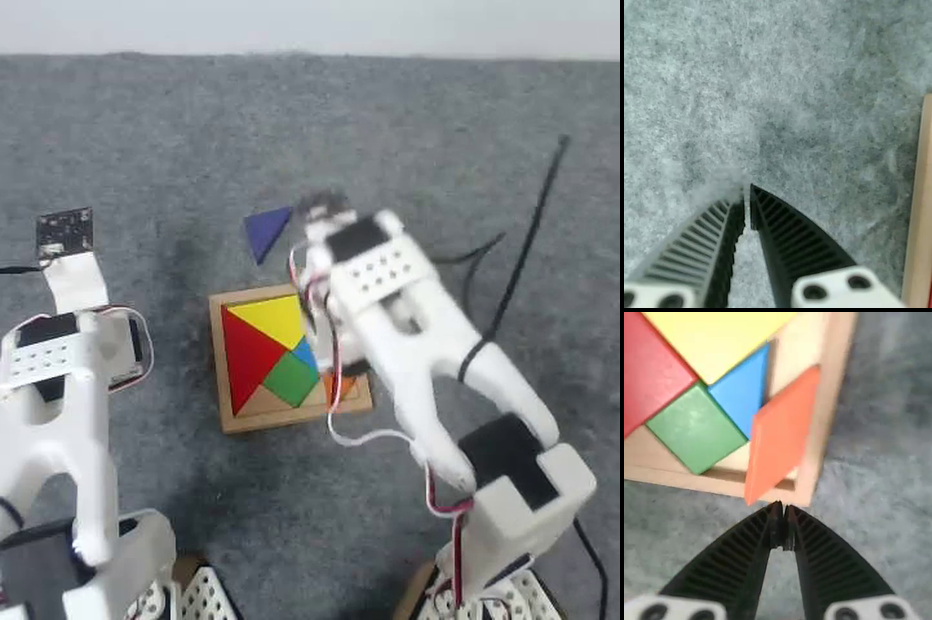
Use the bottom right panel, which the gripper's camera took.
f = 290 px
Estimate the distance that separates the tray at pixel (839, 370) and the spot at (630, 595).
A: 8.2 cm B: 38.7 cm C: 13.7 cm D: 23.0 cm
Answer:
D
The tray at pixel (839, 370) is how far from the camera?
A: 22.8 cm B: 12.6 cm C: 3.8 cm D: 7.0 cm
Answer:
B
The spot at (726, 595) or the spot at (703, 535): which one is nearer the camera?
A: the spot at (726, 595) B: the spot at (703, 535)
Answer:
A
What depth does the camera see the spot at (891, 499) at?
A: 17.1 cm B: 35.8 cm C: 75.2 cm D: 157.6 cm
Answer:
A
